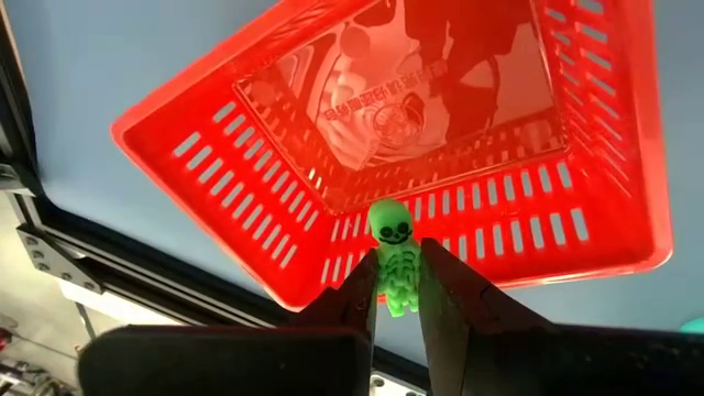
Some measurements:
Could you tell me how far apart pixel column 416, row 92 and pixel column 154, row 26 really are (cm)?

Just about 11.9 cm.

From where this photo was taken, how far away is pixel column 285, row 18 (cm)?

Around 8.6 cm.

Tell me the distance between the camera and pixel column 169, row 208. Report lengths in cm.

Around 24.4 cm.

What's the as-the-crow-flies distance from pixel column 630, row 128 to pixel column 169, row 208 (cm)?

Just about 25.2 cm.

Distance of pixel column 552, row 110 relative to pixel column 285, row 18 (cm)?

10.8 cm

Now determine: pixel column 416, row 92 or pixel column 630, row 128, which is farther from the camera?

Pixel column 416, row 92, by depth.

Pixel column 471, row 206 — depth (cm)?

Pixel column 471, row 206 sits about 15.5 cm away.

